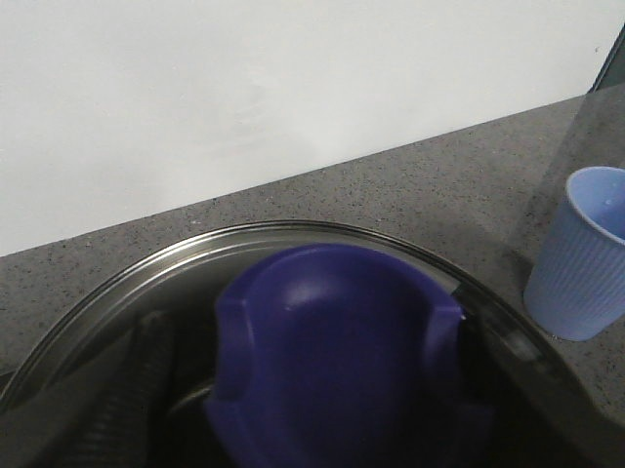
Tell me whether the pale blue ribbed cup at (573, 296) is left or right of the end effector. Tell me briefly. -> Pretty sure it's right.
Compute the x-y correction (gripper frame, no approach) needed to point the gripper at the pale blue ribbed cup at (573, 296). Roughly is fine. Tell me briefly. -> It's 0.17m right and 0.09m down.
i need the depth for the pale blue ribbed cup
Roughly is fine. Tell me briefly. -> Maybe 0.31m.
